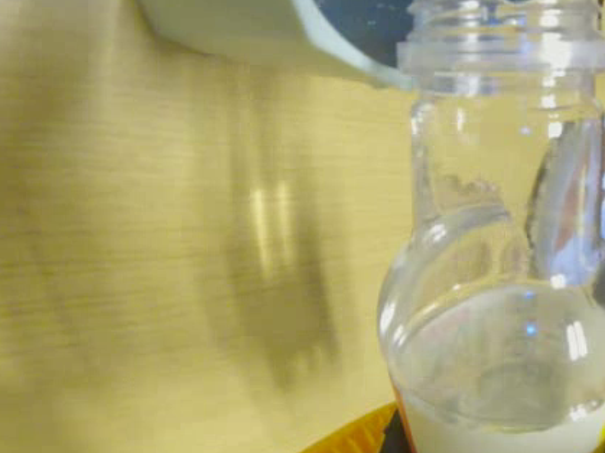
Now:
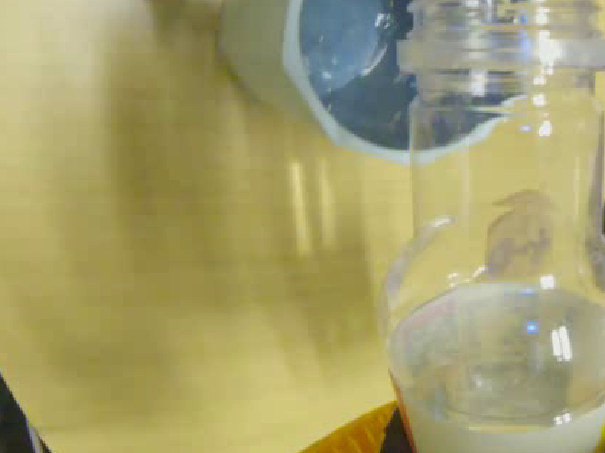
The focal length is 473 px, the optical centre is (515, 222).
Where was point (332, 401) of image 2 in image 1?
[280, 416]
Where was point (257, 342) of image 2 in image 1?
[194, 351]
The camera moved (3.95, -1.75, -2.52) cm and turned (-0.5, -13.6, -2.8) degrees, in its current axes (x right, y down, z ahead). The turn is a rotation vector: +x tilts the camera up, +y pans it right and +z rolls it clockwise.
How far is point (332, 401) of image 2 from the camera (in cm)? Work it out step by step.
Same point in image 1: (280, 416)
Lens distortion: too large to triangulate
Estimated depth ≈ 29.6 cm
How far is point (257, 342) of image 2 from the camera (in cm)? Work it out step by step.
Same point in image 1: (194, 351)
Lens distortion: too large to triangulate
Estimated depth ≈ 24.1 cm
